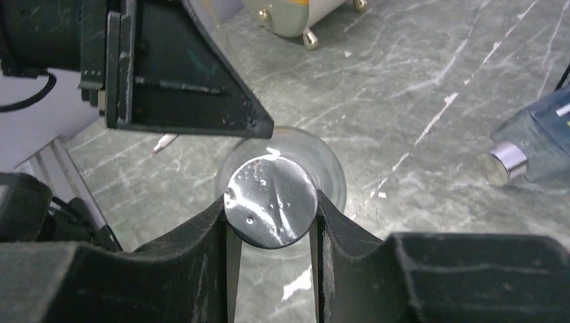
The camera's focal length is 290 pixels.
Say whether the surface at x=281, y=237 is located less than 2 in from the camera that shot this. No.
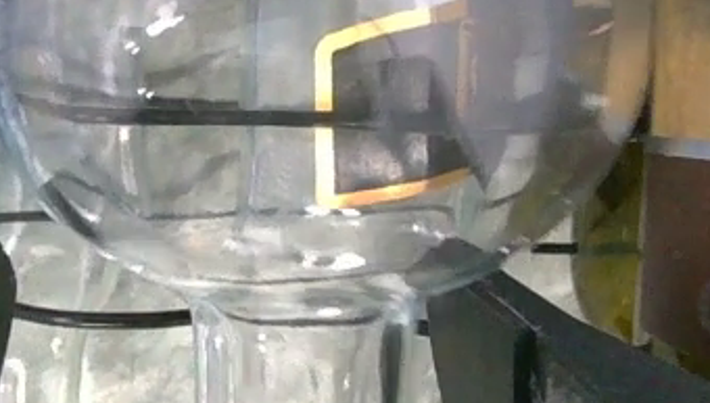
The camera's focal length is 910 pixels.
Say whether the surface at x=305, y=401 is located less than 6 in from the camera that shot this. Yes.
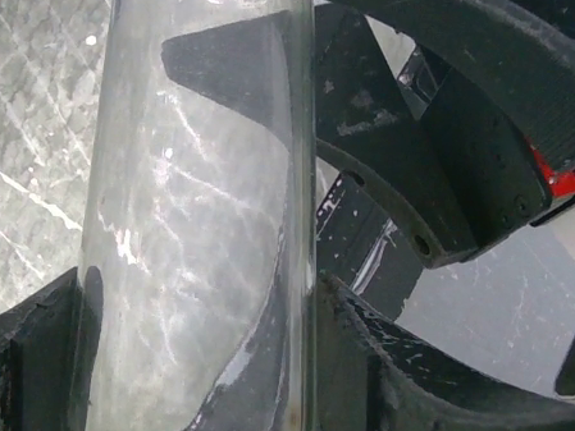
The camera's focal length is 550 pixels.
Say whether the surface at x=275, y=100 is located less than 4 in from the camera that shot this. No.
